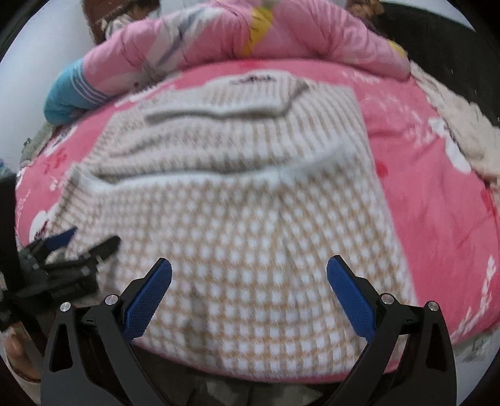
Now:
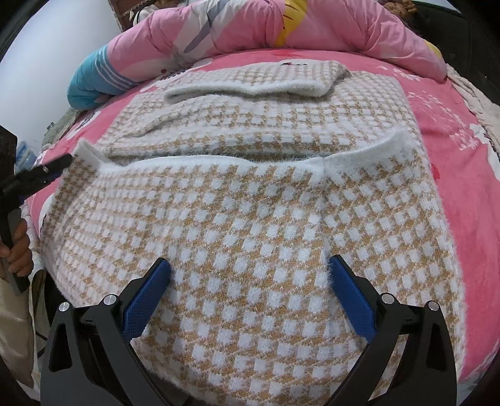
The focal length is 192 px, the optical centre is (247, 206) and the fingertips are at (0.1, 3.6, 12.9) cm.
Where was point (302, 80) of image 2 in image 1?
[263, 99]
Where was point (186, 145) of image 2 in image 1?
[169, 164]
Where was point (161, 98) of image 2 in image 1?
[139, 117]
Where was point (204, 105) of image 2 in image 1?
[180, 127]
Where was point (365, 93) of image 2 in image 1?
[319, 106]
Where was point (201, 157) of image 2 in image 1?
[182, 175]
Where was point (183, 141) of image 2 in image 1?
[166, 161]
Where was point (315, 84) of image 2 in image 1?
[273, 104]
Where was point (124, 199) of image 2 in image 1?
[121, 212]
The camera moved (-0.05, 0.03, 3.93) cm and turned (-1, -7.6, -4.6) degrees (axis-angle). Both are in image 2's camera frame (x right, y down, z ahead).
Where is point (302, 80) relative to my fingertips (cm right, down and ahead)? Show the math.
Match in image 1: (263, 99)
Lens distortion: too large to triangulate
Depth by eye ≈ 16.5 cm
Right of the camera ≈ 5.8 cm
Down from the camera ≈ -13.4 cm
Offset = (right, down, depth) - fingertips = (5.8, -13.4, 16.5) - (0.1, 3.6, 12.9) = (5.7, -17.0, 3.6) cm
Would the fingertips close on that exact spot? no
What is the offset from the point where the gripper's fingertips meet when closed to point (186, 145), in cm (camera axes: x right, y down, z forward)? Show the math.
Match in image 1: (169, 164)
Lens distortion: too large to triangulate
Depth by eye ≈ 14.0 cm
Right of the camera ≈ -4.8 cm
Down from the camera ≈ -4.8 cm
Offset = (right, down, depth) - fingertips = (-4.8, -4.8, 14.0) - (0.1, 3.6, 12.9) = (-4.9, -8.4, 1.1) cm
Would the fingertips close on that exact spot? no
